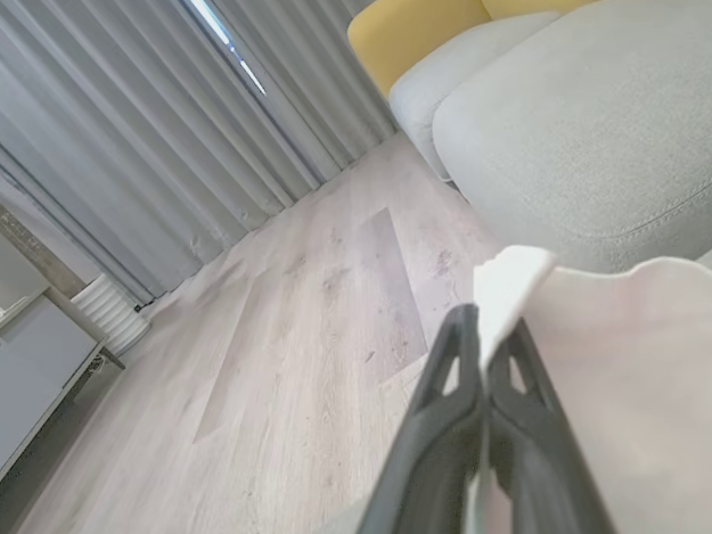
closer one (point (223, 37), point (686, 21)) = point (686, 21)
point (224, 124)/point (23, 237) closer to camera = point (23, 237)
foreground pick, point (115, 400) vs point (90, 374) = point (115, 400)
depth to point (297, 62) (meters) = 3.36
